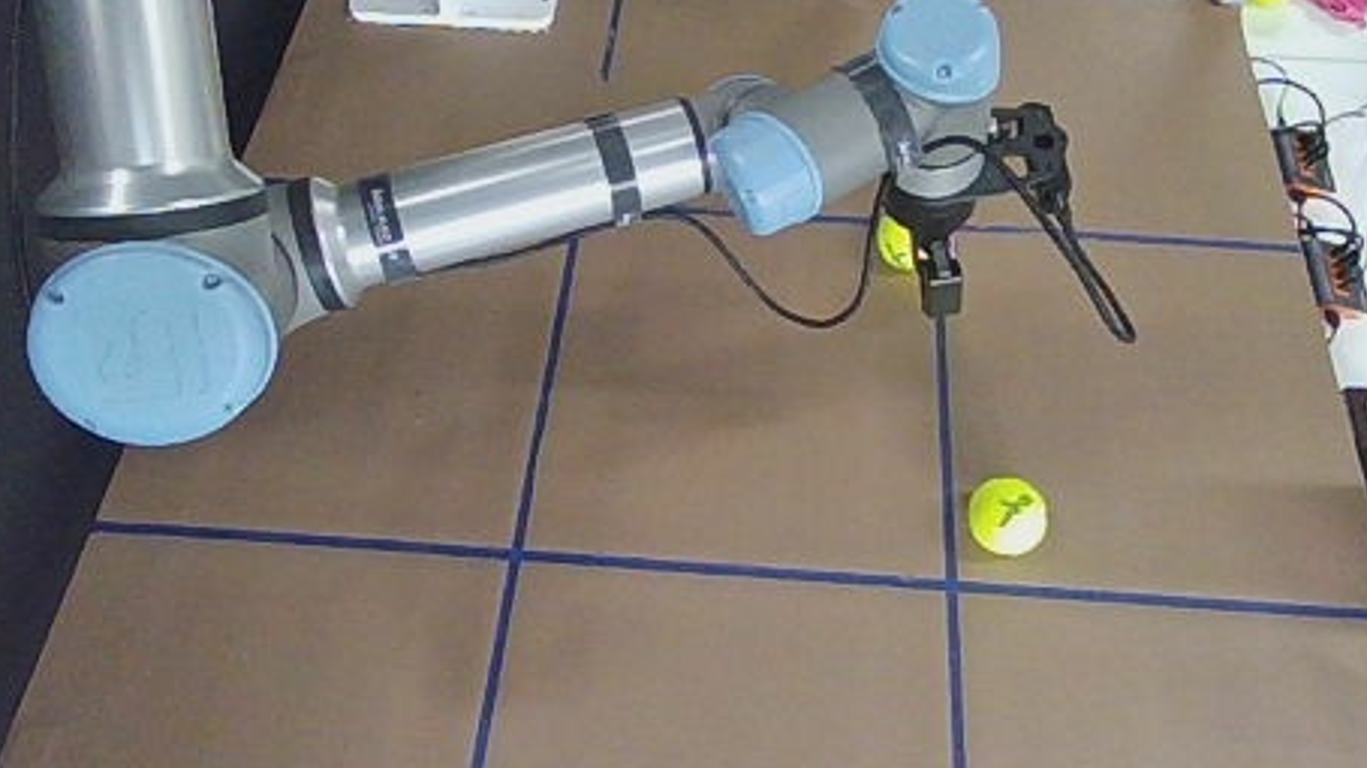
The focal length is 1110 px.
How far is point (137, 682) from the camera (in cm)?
95.8
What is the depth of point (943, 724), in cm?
93.6
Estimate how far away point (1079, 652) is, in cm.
97.3
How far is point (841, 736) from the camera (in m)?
0.93
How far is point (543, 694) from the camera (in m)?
0.95
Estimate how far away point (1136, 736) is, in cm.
93.4
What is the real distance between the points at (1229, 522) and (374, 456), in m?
0.81
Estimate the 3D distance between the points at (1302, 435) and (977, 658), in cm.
40.5
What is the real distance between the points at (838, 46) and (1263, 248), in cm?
54.4
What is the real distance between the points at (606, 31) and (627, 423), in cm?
54.4
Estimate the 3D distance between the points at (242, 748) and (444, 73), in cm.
76.9
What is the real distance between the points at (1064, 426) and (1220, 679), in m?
0.26
